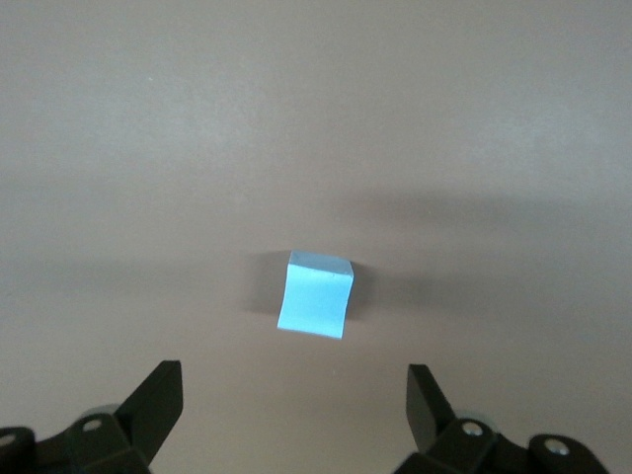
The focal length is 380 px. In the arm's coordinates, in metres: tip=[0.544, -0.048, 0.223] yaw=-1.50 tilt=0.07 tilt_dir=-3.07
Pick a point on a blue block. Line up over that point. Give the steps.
Blue block: at (319, 280)
Going straight down, the gripper lands at: (307, 282)
Error right in the image ≈ 0.011 m
Error up in the image ≈ 0.001 m
Image right, in the arm's axes = (cos(yaw), sin(yaw)) = (cos(-1.50), sin(-1.50)) = (0.071, -0.997)
Image up, in the arm's axes = (-sin(yaw), cos(yaw)) = (0.997, 0.071)
Move = error right · image right + error up · image up = 0.011 · (0.071, -0.997) + 0.001 · (0.997, 0.071) = (0.002, -0.011) m
New position = tip + move = (0.544, -0.048) + (0.002, -0.011) = (0.546, -0.059) m
Length of the move = √(0.002² + (-0.011)²) = 0.011 m
Lined up already (within 0.02 m)? 0.011 < 0.02, so yes
